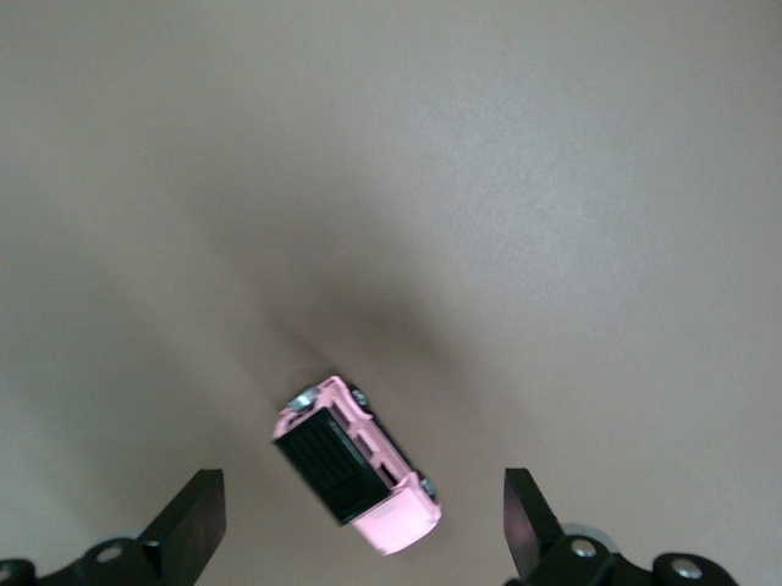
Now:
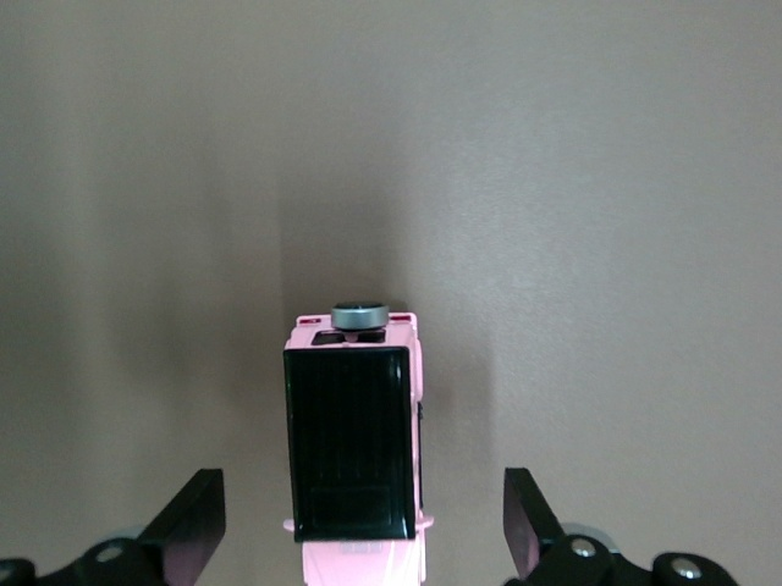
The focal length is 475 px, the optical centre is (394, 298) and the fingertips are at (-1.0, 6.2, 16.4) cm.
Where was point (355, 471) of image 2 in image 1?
[344, 477]
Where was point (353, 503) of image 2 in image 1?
[355, 492]
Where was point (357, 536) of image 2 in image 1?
[369, 505]
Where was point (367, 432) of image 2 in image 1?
[336, 457]
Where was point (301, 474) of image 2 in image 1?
[319, 493]
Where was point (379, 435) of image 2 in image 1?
[342, 455]
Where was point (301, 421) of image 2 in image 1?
[300, 470]
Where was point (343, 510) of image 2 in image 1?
[352, 497]
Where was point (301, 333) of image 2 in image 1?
[280, 424]
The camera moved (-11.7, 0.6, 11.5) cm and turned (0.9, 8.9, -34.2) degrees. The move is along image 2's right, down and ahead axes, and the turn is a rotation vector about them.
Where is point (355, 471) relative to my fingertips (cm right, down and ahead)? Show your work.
Same point in image 1: (344, 477)
Lens distortion: small
With the camera's turn undone = (344, 477) rotated by (-0.9, -8.9, 34.2) degrees = (171, 409)
Disparity in x = 171 − 355 = -184 px
Pixels from centre = 171 − 394 = -223 px
Depth = (focal length × move right − pixels from centre × move ahead) ÷ disparity = (475 × (-11.7) − (-223) × 11.5) ÷ (-184) = (-5557.5 − (-2564.5)) ÷ (-184) = -2993 ÷ (-184) = 16.3 cm
Right of the camera = (x − centre x) × depth ÷ focal length = (355 − 394) × 16.3 ÷ 475 = -1.3 cm
Down from the camera = (y − centre y) × depth ÷ focal length = (471 − 298) × 16.3 ÷ 475 = 5.9 cm
Offset = (right, down, depth) − fingertips = (-1.3, 5.9, 16.3) − (-1.0, 6.2, 16.4) = (-0.3, -0.3, -0.1) cm
Would closing now pinch that exact spot? yes
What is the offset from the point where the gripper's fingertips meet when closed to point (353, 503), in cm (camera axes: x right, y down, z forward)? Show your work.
Same point in image 1: (355, 492)
Lens distortion: small
With the camera's turn undone = (355, 492) rotated by (-0.9, -8.9, 34.2) degrees = (172, 429)
Disparity in x = 172 − 353 = -181 px
Pixels from centre = 172 − 394 = -222 px
Depth = (focal length × move right − pixels from centre × move ahead) ÷ disparity = (475 × (-11.7) − (-222) × 11.5) ÷ (-181) = (-5557.5 − (-2553)) ÷ (-181) = -3004.5 ÷ (-181) = 16.6 cm
Right of the camera = (x − centre x) × depth ÷ focal length = (353 − 394) × 16.6 ÷ 475 = -1.4 cm
Down from the camera = (y − centre y) × depth ÷ focal length = (503 − 298) × 16.6 ÷ 475 = 7.2 cm
Offset = (right, down, depth) − fingertips = (-1.4, 7.2, 16.6) − (-1.0, 6.2, 16.4) = (-0.4, 1.0, 0.2) cm
Would closing now pinch that exact spot? maybe
